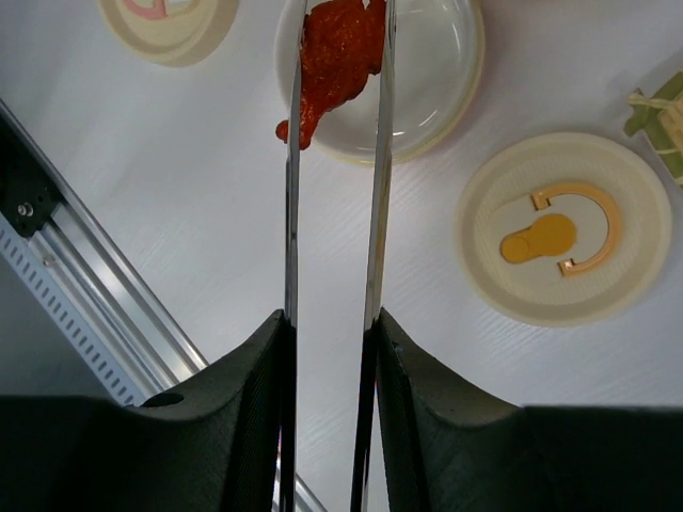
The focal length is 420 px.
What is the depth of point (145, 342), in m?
0.40
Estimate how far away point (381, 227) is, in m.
0.29
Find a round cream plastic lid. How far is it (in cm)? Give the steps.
Location: (562, 229)
Opposite edges: (564, 133), (564, 325)
Apparent size = 325 - 133 = 192 px
True size ~ 11.2 cm
Distance from the camera = focal length * true size / apparent size = 420 * 11.2 / 192 = 24.5 cm
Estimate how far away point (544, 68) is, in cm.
23.8
